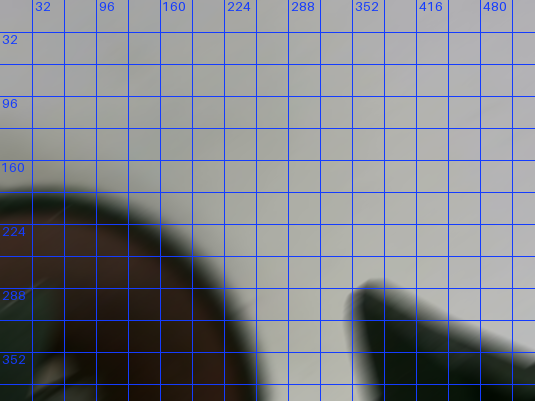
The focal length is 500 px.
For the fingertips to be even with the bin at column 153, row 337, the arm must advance 6.5 centimetres.
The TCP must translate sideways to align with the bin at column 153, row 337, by 3.4 centimetres to the left.
